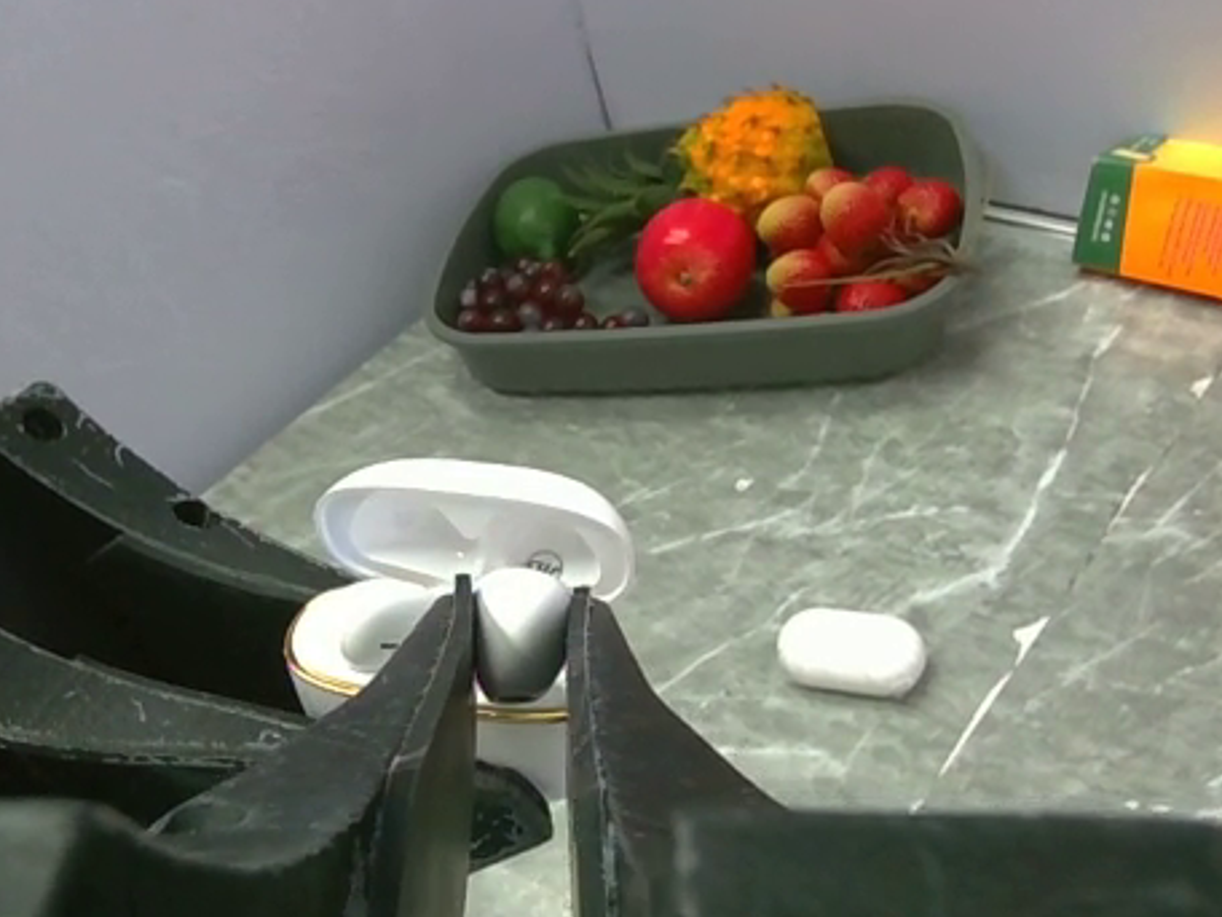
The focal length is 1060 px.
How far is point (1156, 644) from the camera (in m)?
0.473
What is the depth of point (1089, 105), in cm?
66.9
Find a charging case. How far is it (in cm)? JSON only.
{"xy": [408, 524], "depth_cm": 17.2}
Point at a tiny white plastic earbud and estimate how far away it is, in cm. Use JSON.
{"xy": [521, 604], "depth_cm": 14.5}
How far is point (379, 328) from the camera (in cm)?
84.0
